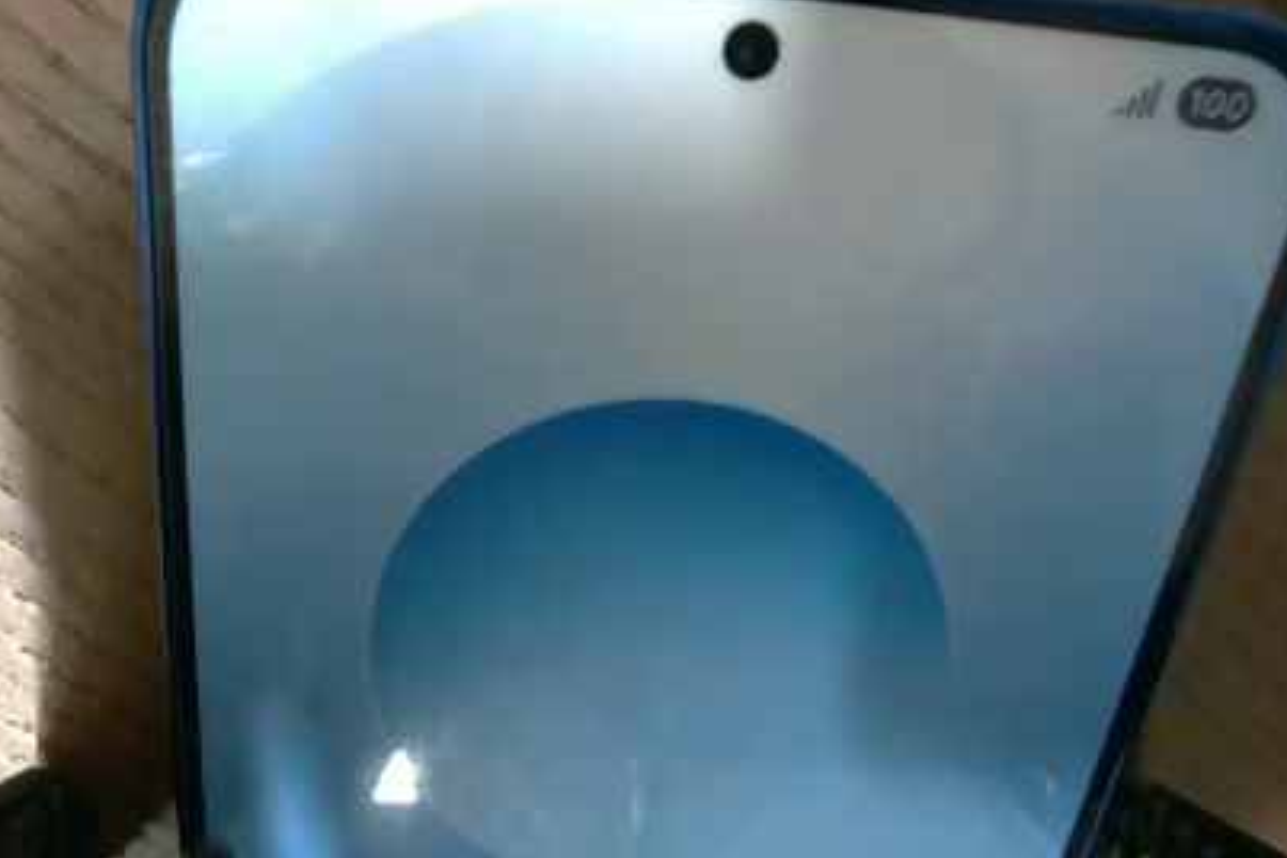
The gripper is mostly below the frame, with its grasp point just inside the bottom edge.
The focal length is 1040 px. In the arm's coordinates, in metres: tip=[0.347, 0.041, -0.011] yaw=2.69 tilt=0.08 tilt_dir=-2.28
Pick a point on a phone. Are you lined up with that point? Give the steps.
Phone: at (725, 276)
Spot straight below the gripper: (583, 833)
Offset right in the picture ≈ 0.009 m
Offset up in the picture ≈ 0.052 m
Picture right, in the arm's axes = (cos(yaw), sin(yaw)) = (cos(2.69), sin(2.69)) = (-0.900, 0.436)
Picture up, in the arm's axes = (-sin(yaw), cos(yaw)) = (-0.436, -0.900)
Move = offset right × picture right + offset up × picture up = 0.009 × (-0.900, 0.436) + 0.052 × (-0.436, -0.900) = (-0.031, -0.043) m
Goal = tip + move = (0.347, 0.041) + (-0.031, -0.043) = (0.316, -0.002) m
Length of the move = √((-0.031)² + (-0.043)²) = 0.053 m
Lined up (within 0.02 m)? 0.053 ≥ 0.02, so no
